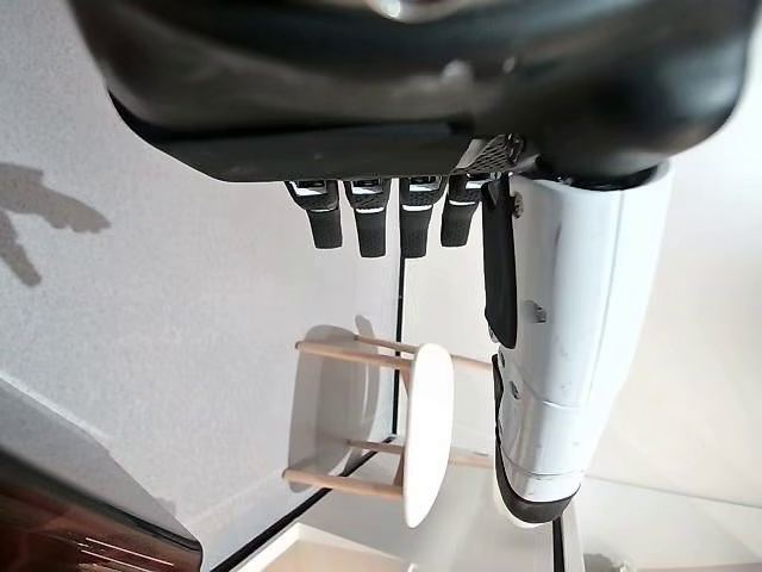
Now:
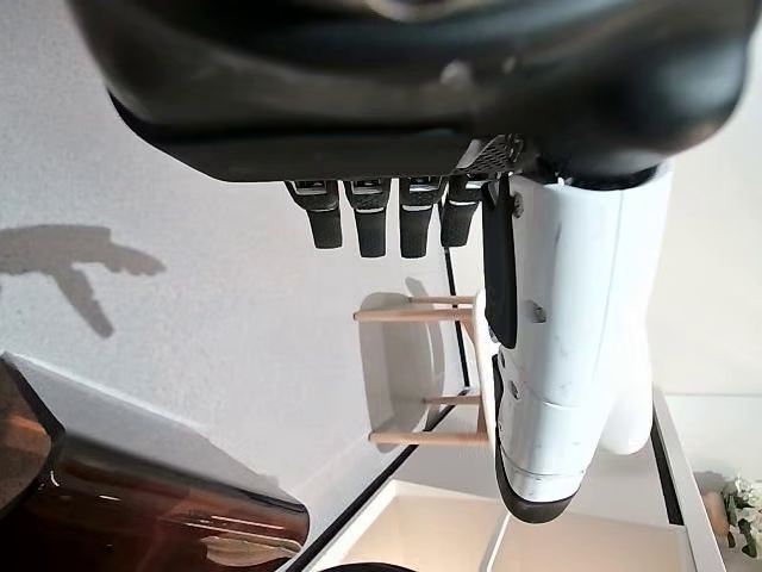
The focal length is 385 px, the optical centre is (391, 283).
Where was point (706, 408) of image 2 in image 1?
[609, 493]
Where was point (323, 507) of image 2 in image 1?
[217, 543]
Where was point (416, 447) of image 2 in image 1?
[328, 491]
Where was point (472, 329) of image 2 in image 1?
[408, 380]
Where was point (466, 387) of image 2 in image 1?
[392, 435]
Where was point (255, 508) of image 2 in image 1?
[141, 537]
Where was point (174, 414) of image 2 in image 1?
[77, 417]
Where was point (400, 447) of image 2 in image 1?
[313, 489]
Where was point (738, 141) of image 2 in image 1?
[668, 255]
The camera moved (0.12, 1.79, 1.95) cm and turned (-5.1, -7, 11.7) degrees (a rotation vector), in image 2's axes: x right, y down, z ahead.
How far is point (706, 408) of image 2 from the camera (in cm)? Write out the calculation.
Match in image 1: (609, 493)
Lens distortion: small
Without the rotation = (609, 493) rotated by (5.1, 7, -11.7) degrees = (703, 412)
Shift in y = 412 - 408 = 4 px, too small to triangulate
Depth by eye ~ 120.8 cm
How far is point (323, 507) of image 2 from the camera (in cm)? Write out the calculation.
Match in image 1: (217, 543)
Lens distortion: small
Without the rotation = (217, 543) rotated by (5.1, 7, -11.7) degrees = (325, 510)
Shift in y = 510 - 507 = 3 px, too small to triangulate
Depth by eye ~ 88.6 cm
